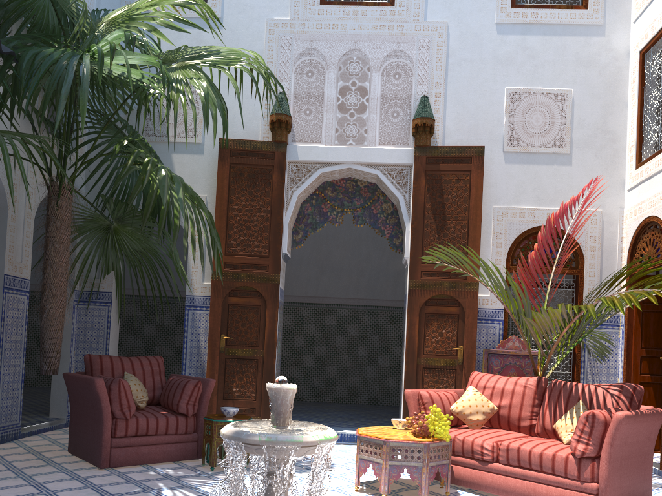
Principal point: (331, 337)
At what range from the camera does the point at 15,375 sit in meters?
4.09

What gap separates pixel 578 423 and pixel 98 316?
392cm

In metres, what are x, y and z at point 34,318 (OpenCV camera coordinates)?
(-4.08, -0.26, 7.80)

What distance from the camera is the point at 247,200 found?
479 centimetres

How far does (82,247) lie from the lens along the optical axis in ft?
15.6

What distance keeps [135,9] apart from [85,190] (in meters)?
1.79

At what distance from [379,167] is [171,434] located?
2.81 m

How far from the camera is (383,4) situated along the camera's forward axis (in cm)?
488

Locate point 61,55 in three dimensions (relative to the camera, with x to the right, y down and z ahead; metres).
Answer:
(-1.35, -1.42, 2.85)

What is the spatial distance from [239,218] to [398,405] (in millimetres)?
3728

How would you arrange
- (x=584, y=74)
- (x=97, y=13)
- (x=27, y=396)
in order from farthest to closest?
(x=27, y=396), (x=584, y=74), (x=97, y=13)

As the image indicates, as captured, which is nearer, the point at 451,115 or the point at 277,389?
the point at 277,389

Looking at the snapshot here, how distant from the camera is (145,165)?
3.35 m

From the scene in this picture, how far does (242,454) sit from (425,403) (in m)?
1.90

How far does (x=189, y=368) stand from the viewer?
487 cm

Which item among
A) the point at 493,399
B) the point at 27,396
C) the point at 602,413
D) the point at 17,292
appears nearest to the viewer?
the point at 602,413

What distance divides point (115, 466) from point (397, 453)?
1672mm

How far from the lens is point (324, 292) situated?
7613 mm

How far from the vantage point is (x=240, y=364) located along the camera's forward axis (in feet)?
15.6

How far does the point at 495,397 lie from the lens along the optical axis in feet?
11.8

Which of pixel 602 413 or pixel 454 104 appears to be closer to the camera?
pixel 602 413

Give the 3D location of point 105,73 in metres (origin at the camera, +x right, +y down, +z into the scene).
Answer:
(-1.33, -1.56, 3.35)

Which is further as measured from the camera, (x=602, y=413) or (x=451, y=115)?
(x=451, y=115)
